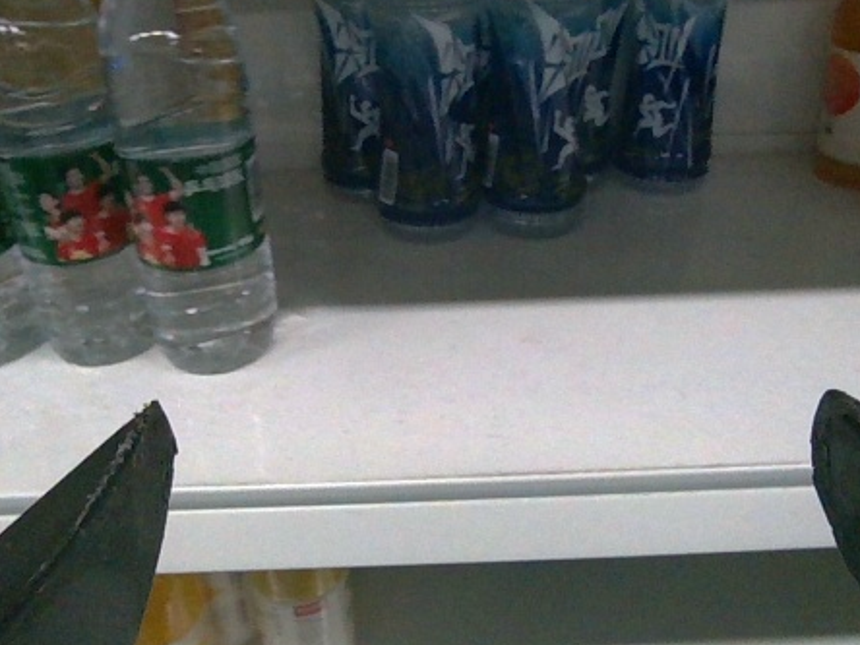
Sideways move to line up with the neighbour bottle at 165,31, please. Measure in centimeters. 11.0 cm to the left.
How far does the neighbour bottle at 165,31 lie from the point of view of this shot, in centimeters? 31.6 cm.
